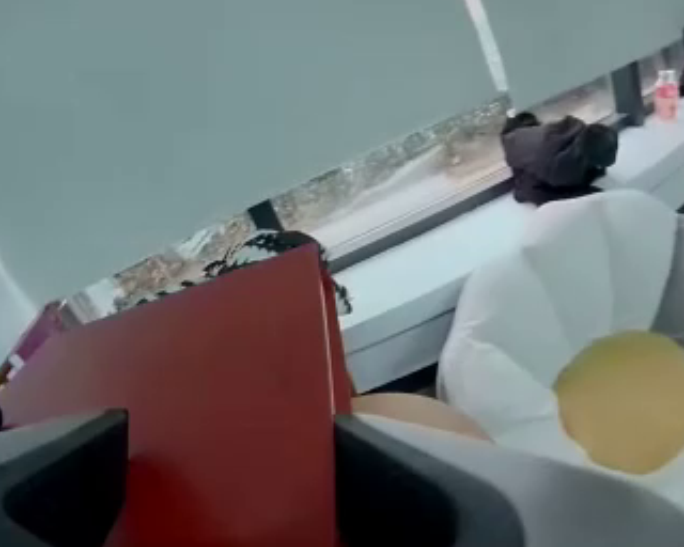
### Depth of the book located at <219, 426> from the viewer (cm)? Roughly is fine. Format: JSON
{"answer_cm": 9}

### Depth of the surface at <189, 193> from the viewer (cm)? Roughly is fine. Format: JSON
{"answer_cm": 82}

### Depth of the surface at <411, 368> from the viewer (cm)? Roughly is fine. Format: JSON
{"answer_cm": 106}

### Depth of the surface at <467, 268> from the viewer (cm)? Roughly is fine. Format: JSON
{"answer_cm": 95}

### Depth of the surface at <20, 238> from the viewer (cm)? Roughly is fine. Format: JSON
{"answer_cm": 70}

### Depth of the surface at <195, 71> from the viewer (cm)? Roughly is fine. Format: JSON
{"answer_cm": 69}

